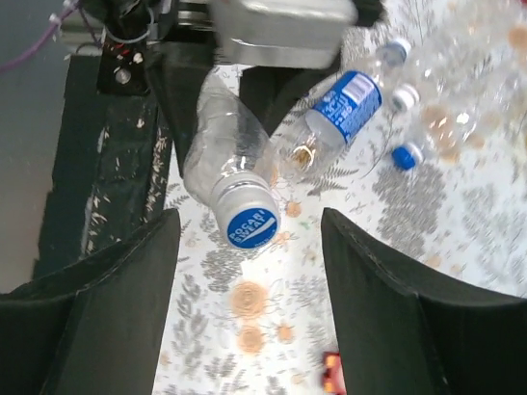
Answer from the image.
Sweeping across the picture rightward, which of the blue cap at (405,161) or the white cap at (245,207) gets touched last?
the blue cap
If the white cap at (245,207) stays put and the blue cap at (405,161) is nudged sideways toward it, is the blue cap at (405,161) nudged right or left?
left
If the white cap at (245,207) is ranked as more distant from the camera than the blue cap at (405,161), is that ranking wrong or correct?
wrong
